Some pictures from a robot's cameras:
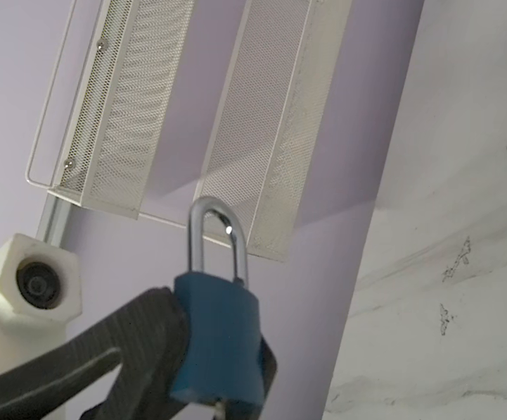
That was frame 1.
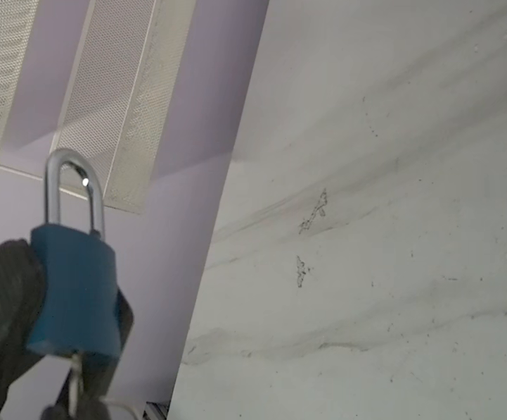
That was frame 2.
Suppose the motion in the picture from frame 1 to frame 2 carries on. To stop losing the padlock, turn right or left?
left
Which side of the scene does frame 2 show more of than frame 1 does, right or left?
right
